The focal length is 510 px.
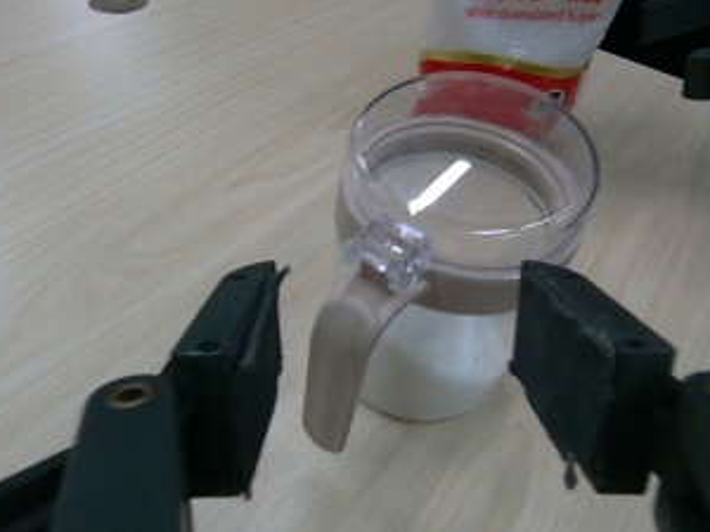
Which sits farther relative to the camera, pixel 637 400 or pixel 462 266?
pixel 462 266

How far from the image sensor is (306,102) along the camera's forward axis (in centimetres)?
36.2

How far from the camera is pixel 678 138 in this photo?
0.36 m

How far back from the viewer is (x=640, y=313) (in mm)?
254

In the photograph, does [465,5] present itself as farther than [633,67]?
No

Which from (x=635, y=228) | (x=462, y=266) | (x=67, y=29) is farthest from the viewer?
(x=67, y=29)

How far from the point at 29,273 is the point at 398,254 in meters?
0.19

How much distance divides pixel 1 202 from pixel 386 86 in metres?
0.27

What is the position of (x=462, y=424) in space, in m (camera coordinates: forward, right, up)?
(0.207, 0.044, -0.064)

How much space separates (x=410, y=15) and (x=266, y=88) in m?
0.21

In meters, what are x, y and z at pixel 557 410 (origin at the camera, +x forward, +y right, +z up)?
(0.085, 0.034, -0.024)

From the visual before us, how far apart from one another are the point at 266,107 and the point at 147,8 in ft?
0.62

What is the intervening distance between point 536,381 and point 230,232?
7.96 inches

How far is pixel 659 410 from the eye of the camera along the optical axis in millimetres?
70

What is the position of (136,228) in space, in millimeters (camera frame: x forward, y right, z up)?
(262, -112, 19)

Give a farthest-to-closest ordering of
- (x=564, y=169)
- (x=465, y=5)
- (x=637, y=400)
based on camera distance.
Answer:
(x=465, y=5) > (x=564, y=169) > (x=637, y=400)

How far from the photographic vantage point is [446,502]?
7.33 inches

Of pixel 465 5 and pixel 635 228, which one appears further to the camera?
pixel 635 228

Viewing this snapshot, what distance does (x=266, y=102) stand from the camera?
14.00 inches

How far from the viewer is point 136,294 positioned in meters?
0.23

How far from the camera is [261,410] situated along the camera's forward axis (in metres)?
0.09

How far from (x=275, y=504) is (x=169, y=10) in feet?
1.40

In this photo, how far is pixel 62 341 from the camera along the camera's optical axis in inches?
8.46
